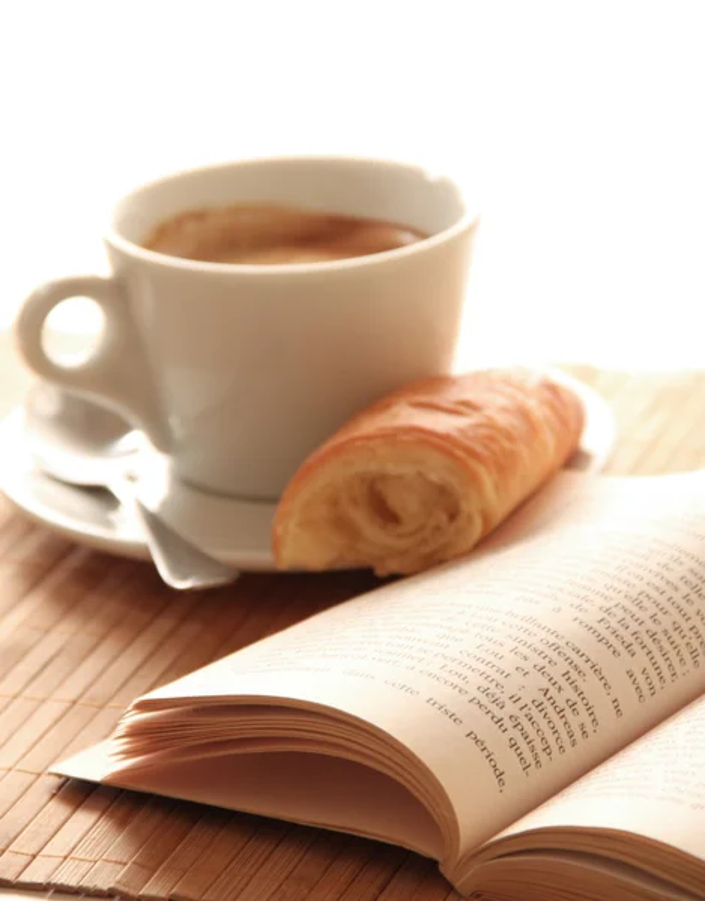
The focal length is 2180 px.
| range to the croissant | 481 mm |
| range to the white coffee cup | 504 mm |
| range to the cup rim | 499 mm |
